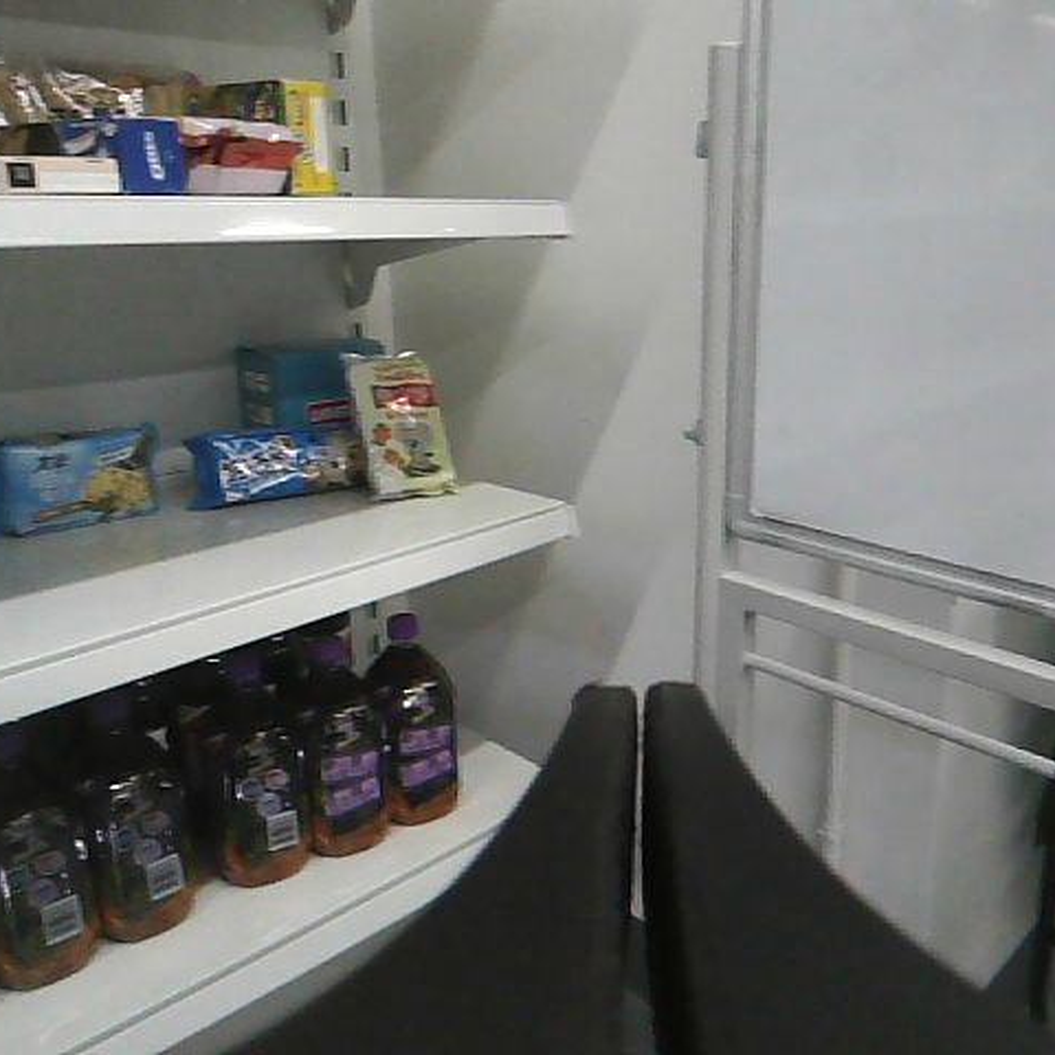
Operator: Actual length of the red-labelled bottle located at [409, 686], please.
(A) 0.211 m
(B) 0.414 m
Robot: A
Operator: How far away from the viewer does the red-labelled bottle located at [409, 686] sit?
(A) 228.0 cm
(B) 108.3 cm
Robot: B
